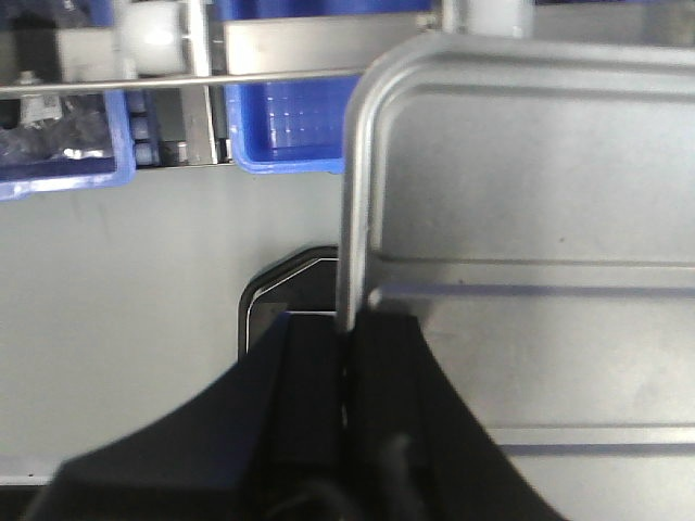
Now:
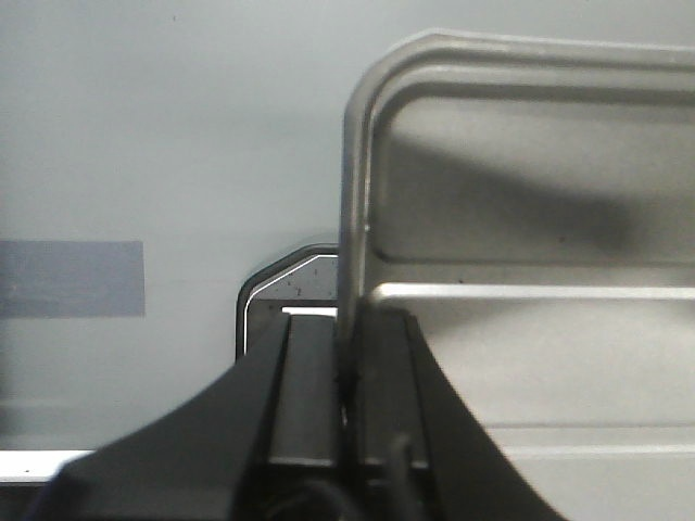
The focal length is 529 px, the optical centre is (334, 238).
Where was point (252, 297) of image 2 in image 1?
[254, 301]
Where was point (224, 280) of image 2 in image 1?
[225, 285]
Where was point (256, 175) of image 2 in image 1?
[257, 181]
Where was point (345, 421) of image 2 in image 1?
on the gripper
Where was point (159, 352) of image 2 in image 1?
[161, 356]
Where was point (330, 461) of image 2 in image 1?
moved
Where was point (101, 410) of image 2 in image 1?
[104, 414]
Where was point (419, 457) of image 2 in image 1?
on the gripper
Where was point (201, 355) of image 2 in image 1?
[202, 359]
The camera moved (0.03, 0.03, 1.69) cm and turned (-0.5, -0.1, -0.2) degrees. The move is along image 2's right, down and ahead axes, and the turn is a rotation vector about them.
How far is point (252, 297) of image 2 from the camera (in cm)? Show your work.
Match in image 1: (254, 301)
Lens distortion: small
Corrected for the turn = (254, 301) rotated by (0.5, 0.1, 0.2) degrees = (255, 296)
Disparity in x = 255 - 252 = 3 px, too small to triangulate
Estimated depth: about 94.0 cm
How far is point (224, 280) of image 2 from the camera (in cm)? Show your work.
Match in image 1: (225, 285)
Lens distortion: small
Corrected for the turn = (225, 285) rotated by (0.5, 0.1, 0.2) degrees = (226, 280)
Disparity in x = 226 - 224 = 2 px, too small to triangulate
Estimated depth: about 99.0 cm
